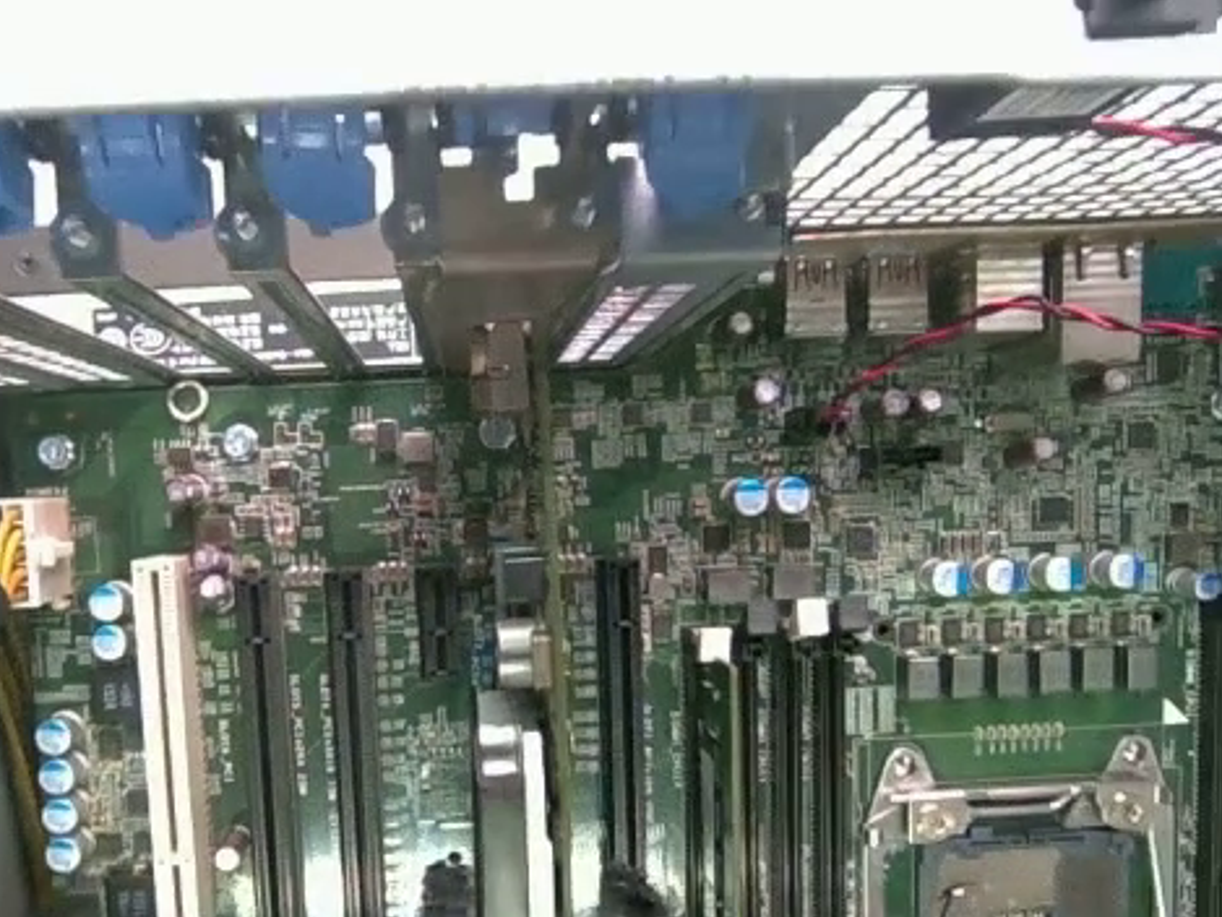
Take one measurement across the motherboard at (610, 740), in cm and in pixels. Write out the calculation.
Physical span ≈ 27.4 cm
Edge pixels: (44, 822), (1210, 654)
Apparent span = √((1210 - 44)² + (822 - 654)²) = 1178 px
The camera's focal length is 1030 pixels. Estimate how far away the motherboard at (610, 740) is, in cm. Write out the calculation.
Distance from the camera = focal length · physical span / apparent span = 1030 · 27.4 / 1178 = 24.0 cm
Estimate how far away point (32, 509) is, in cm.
21.2
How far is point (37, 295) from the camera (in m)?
0.137
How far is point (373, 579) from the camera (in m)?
0.236
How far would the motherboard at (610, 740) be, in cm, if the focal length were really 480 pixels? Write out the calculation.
Distance from the camera = focal length · physical span / apparent span = 480 · 27.4 / 1178 = 11.2 cm
